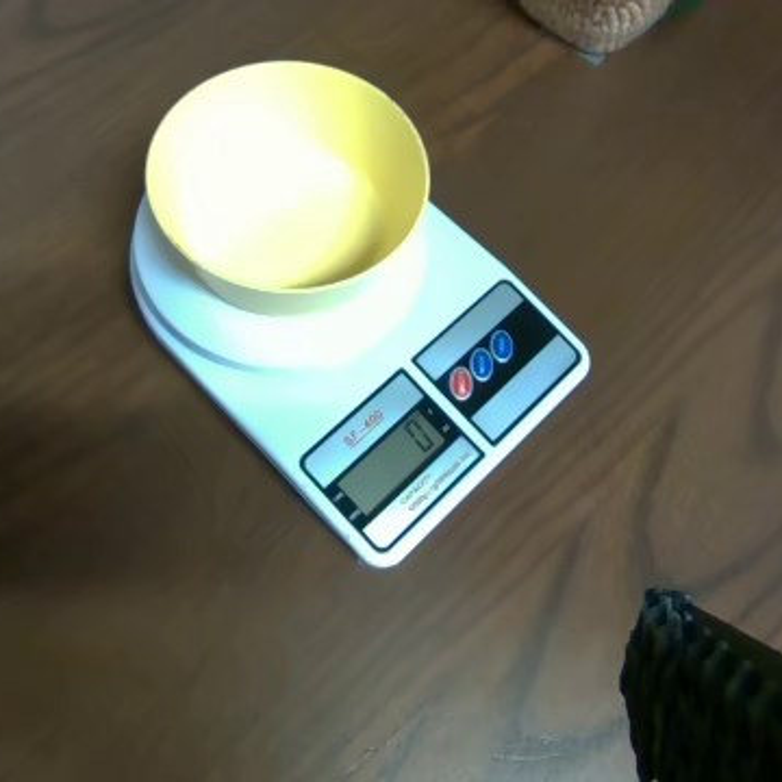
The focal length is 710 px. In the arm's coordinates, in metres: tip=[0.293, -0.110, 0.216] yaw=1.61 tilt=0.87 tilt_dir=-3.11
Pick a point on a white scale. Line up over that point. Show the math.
White scale: pixel (387, 392)
Where the gripper would land: (295, 682)
Gap right in the image ≈ 0.041 m
Gap up in the image ≈ 0.124 m
Image right, in the arm's axes = (cos(yaw), sin(yaw)) = (cos(1.61), sin(1.61)) = (-0.039, 0.999)
Image up, in the arm's axes = (-sin(yaw), cos(yaw)) = (-0.999, -0.039)
Move = gap right × image right + gap up × image up = 0.041 × (-0.039, 0.999) + 0.124 × (-0.999, -0.039) = (-0.125, 0.036) m
Goal = tip + move = (0.293, -0.110) + (-0.125, 0.036) = (0.168, -0.074) m
Distance to move = √((-0.125)² + 0.036²) = 0.130 m
Lined up before the move (within 0.02 m)? 0.130 ≥ 0.02, so no
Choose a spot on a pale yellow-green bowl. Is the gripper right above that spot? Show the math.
Pale yellow-green bowl: pixel (285, 174)
Where the gripper would land: (295, 682)
Gap right in the image ≈ -0.007 m
Gap up in the image ≈ 0.222 m
Image right, in the arm's axes = (cos(yaw), sin(yaw)) = (cos(1.61), sin(1.61)) = (-0.039, 0.999)
Image up, in the arm's axes = (-sin(yaw), cos(yaw)) = (-0.999, -0.039)
Move = gap right × image right + gap up × image up = -0.007 × (-0.039, 0.999) + 0.222 × (-0.999, -0.039) = (-0.222, -0.016) m
Goal = tip + move = (0.293, -0.110) + (-0.222, -0.016) = (0.071, -0.126) m
Distance to move = √((-0.222)² + (-0.016)²) = 0.223 m
Lined up (within 0.02 m)? 0.223 ≥ 0.02, so no
